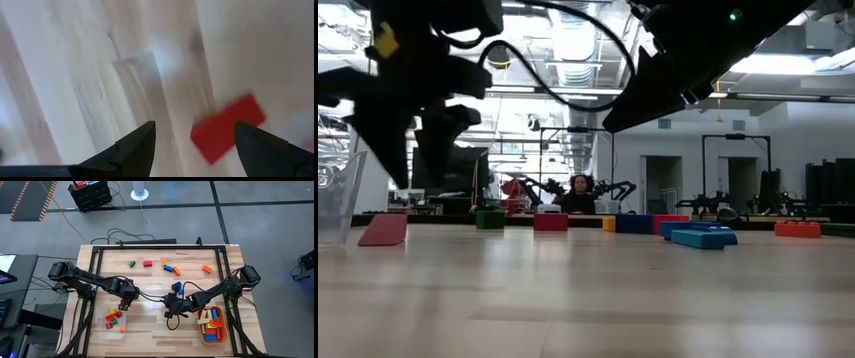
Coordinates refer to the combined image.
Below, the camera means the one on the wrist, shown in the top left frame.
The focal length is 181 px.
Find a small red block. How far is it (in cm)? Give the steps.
Pixel: (227, 128)
Opposite edges: (198, 149), (255, 101)
Size in pixels = sqrt((255 - 198)^2 + (149 - 101)^2) = 75 px
Physical size: about 6.4 cm
Depth = focal length * physical size / size in pixels = 181 * 6.4 / 75 = 15.4 cm
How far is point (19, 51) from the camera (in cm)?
17.3
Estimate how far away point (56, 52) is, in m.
0.169
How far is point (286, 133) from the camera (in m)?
0.158
